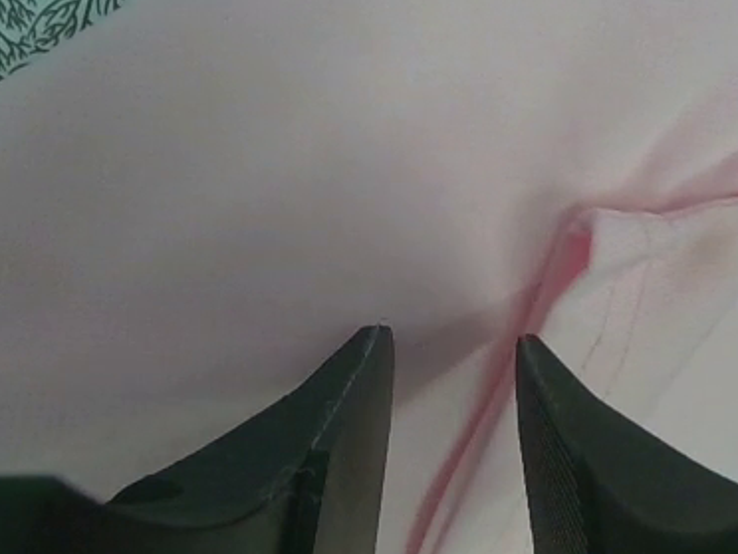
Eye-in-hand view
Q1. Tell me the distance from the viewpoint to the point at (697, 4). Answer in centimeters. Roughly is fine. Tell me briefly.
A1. 15 centimeters, roughly.

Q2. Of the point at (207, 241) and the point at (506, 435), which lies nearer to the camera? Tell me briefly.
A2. Going with the point at (207, 241).

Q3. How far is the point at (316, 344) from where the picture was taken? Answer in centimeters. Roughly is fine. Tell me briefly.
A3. Looks like 16 centimeters.

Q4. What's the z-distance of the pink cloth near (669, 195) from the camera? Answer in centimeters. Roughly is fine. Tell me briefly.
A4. 16 centimeters or so.

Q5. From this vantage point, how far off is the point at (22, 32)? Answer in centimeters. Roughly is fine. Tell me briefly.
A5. Close to 13 centimeters.

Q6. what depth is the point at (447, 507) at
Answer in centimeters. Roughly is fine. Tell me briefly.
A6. The camera is 18 centimeters from the point at (447, 507).

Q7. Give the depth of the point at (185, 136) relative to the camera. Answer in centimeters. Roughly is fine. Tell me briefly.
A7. Looks like 14 centimeters.

